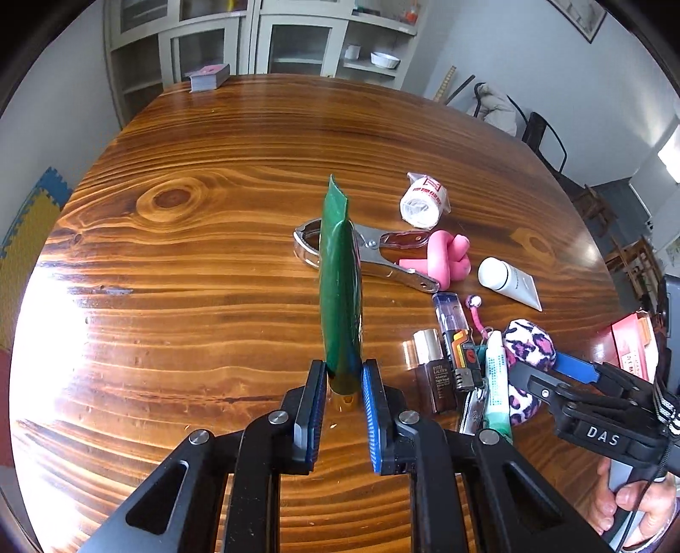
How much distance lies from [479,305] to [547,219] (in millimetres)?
312

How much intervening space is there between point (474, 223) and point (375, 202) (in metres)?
0.123

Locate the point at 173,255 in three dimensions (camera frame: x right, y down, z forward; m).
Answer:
(-0.138, -0.036, 0.178)

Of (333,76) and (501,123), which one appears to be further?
(501,123)

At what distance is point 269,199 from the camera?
0.725 ft

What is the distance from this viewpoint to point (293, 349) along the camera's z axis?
0.550 feet

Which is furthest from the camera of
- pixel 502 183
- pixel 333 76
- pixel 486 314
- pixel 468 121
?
pixel 333 76

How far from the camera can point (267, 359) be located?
161mm

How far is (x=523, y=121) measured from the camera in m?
1.392

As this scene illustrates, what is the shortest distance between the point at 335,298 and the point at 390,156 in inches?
11.08

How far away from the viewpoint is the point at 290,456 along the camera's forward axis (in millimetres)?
63

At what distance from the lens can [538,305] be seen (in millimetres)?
233

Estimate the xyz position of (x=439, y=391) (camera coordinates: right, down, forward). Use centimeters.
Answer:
(6.1, 6.0, 15.5)

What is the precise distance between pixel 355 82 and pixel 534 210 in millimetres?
452

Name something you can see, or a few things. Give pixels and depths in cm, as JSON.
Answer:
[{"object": "metal clip", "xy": [374, 255], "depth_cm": 19.0}, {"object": "green tube", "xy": [338, 280], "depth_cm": 8.5}, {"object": "brown bottle", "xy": [434, 374], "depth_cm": 15.9}, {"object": "lighter", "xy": [456, 345], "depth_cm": 17.3}]

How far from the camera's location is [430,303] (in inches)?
8.09

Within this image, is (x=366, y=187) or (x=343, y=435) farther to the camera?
(x=366, y=187)

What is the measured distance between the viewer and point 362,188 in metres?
0.252
